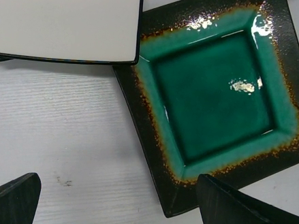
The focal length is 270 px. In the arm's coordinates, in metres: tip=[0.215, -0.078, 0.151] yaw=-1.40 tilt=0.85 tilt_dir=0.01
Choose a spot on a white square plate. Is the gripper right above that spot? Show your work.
White square plate: pixel (28, 14)
Spot straight below the gripper: (99, 158)
Gap right in the image ≈ -0.066 m
Gap up in the image ≈ 0.132 m
Image right, in the arm's axes = (cos(yaw), sin(yaw)) = (cos(-1.40), sin(-1.40)) = (0.170, -0.985)
Image up, in the arm's axes = (-sin(yaw), cos(yaw)) = (0.985, 0.170)
Move = gap right * image right + gap up * image up = -0.066 * (0.170, -0.985) + 0.132 * (0.985, 0.170) = (0.119, 0.087) m
Target = tip + move = (0.215, -0.078) + (0.119, 0.087) = (0.334, 0.009) m
Length of the move = sqrt(0.119^2 + 0.087^2) = 0.147 m
Lined up (within 0.02 m)? 0.147 >= 0.02, so no
